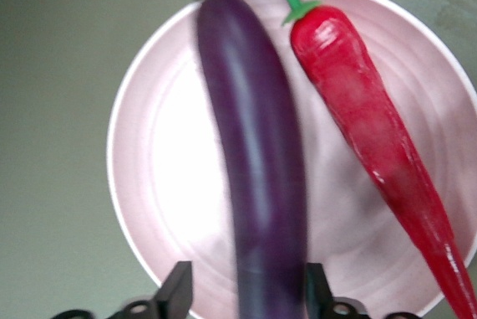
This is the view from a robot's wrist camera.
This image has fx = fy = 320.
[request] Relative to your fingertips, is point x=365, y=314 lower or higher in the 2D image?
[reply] Point x=365, y=314 is lower in the 2D image.
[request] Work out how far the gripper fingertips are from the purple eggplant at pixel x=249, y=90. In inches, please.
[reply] I estimate 3.7 inches.
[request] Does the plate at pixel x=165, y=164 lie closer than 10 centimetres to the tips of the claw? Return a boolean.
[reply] True
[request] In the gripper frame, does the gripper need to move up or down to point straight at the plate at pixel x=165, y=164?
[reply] Move the gripper up.
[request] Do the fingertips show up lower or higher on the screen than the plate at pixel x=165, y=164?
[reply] In the frame, the fingertips appear lower than the plate at pixel x=165, y=164.
